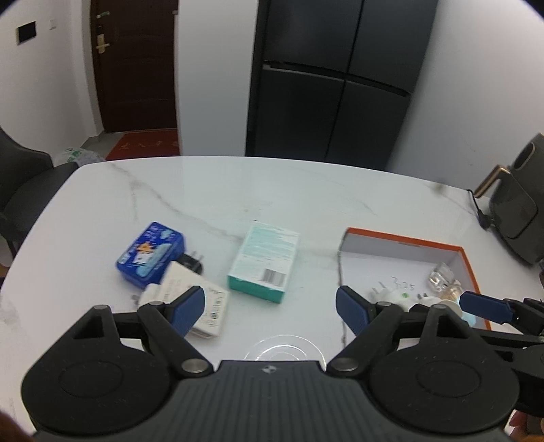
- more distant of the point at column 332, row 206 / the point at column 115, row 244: point at column 332, row 206
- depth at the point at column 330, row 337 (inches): 11
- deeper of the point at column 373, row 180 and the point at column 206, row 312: point at column 373, row 180
